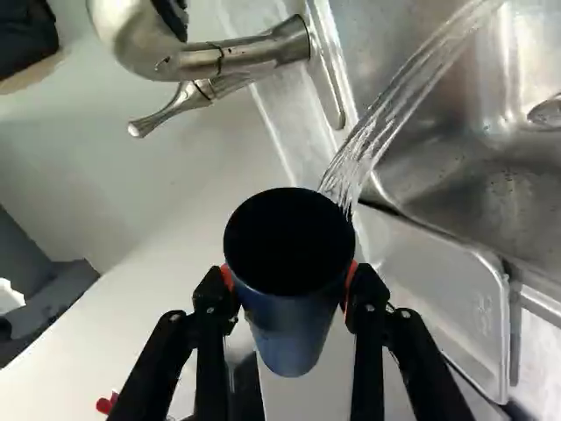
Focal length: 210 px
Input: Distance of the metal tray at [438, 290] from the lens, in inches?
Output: ~11.4 inches
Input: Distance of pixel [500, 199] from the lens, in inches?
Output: ~9.0 inches
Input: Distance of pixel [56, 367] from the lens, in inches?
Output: ~17.7 inches
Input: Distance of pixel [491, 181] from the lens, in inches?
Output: ~10.1 inches
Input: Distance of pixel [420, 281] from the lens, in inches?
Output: ~12.8 inches
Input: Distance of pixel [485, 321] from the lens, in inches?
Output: ~9.2 inches
